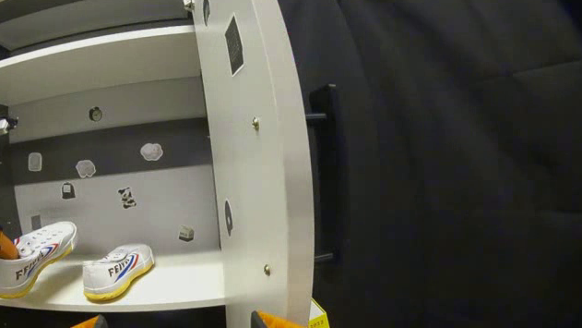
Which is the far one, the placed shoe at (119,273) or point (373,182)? Point (373,182) is deeper.
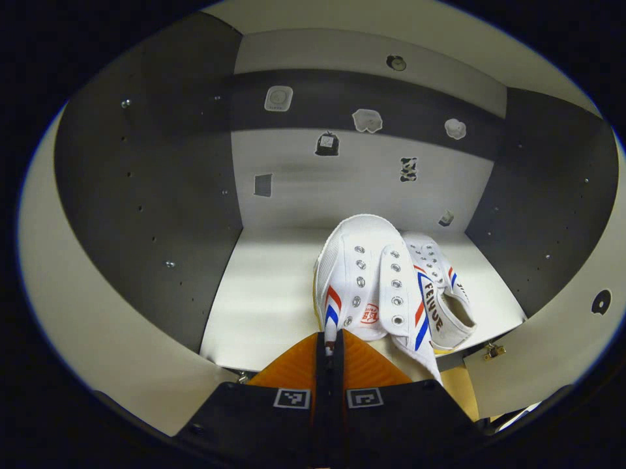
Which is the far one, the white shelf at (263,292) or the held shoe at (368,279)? The white shelf is deeper.
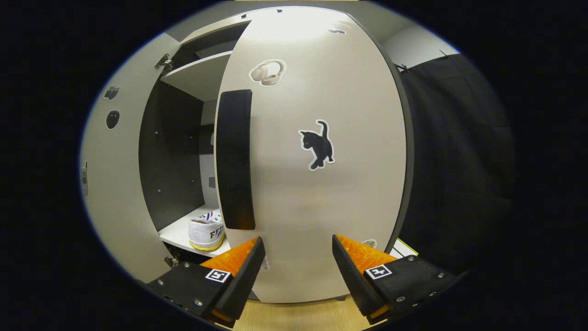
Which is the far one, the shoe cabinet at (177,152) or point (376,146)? The shoe cabinet at (177,152) is deeper.
